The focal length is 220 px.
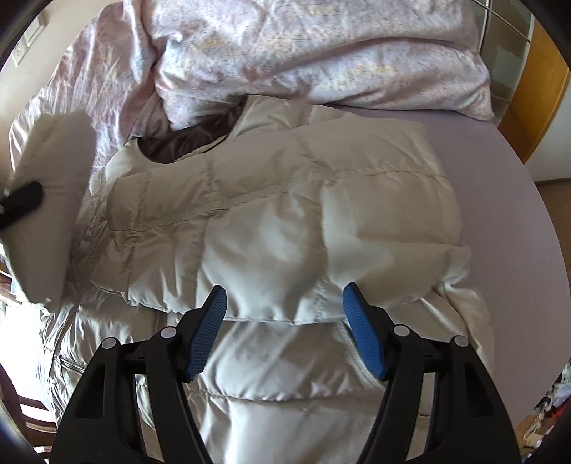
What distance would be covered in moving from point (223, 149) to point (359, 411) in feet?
0.824

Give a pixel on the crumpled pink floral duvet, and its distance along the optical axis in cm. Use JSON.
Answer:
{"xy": [321, 46], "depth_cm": 20.0}

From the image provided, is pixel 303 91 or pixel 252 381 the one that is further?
pixel 303 91

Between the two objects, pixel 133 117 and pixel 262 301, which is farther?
pixel 133 117

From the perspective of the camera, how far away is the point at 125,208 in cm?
19.1

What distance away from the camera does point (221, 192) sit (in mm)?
177

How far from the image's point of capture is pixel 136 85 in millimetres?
219

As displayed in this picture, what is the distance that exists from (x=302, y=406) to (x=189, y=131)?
0.322 meters

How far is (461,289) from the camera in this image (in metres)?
0.116

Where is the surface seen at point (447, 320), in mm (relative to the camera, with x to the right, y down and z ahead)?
(106, 58, 106)

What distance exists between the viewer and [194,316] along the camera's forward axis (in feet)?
0.267

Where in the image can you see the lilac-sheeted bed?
(500,178)

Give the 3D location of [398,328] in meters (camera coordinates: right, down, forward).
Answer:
(0.043, 0.037, 0.070)

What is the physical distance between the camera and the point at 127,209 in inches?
7.52

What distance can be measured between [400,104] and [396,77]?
4.5 centimetres

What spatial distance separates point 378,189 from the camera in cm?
13.5

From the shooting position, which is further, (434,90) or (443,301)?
(434,90)

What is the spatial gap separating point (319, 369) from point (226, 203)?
0.138 m

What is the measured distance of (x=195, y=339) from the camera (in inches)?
2.72

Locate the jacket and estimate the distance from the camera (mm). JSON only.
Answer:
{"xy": [271, 228], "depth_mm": 145}
